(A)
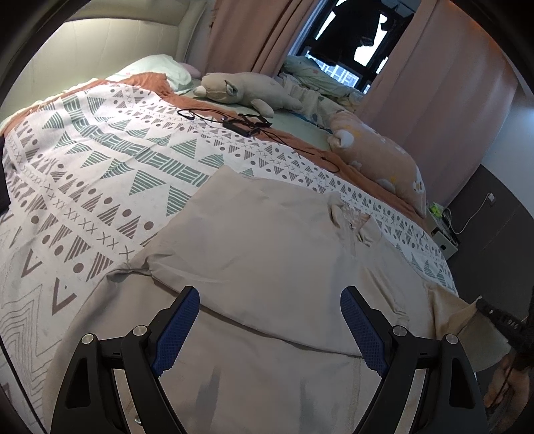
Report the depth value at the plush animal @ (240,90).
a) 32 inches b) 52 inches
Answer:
a)
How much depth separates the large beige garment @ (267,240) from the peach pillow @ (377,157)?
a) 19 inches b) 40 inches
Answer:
a)
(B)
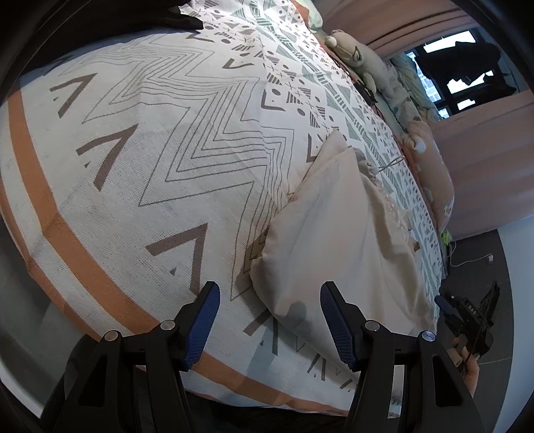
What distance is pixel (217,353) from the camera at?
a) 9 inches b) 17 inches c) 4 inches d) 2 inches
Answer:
c)
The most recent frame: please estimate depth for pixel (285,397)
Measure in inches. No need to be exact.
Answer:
5 inches
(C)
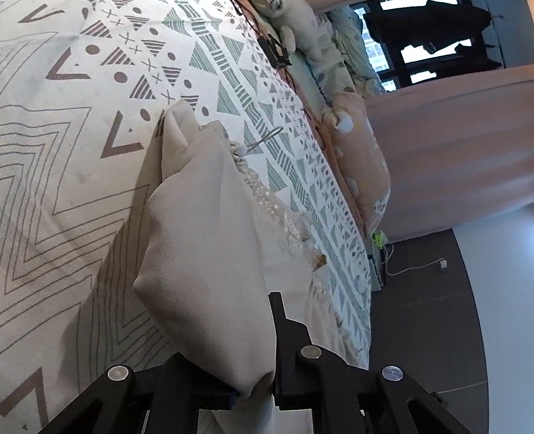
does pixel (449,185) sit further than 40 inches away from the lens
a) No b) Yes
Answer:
b)
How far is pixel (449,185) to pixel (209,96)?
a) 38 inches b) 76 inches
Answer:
b)
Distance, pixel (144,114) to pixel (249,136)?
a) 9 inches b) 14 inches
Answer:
a)
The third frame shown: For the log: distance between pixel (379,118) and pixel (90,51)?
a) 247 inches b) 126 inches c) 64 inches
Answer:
c)
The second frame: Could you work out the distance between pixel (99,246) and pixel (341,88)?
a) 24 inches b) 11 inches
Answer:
a)
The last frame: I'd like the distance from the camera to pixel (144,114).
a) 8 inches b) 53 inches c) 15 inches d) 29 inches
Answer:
a)
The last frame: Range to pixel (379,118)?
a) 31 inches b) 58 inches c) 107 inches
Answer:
b)
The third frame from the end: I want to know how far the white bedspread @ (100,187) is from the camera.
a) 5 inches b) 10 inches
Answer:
b)
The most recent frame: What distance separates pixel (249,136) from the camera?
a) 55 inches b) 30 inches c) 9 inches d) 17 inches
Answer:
d)
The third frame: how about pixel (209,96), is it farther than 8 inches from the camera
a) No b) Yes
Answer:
b)
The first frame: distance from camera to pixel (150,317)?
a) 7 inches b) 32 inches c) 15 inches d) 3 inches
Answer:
a)
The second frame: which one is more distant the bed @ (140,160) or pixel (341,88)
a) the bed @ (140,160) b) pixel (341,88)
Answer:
b)
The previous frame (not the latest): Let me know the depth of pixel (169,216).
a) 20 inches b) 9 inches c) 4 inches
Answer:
c)
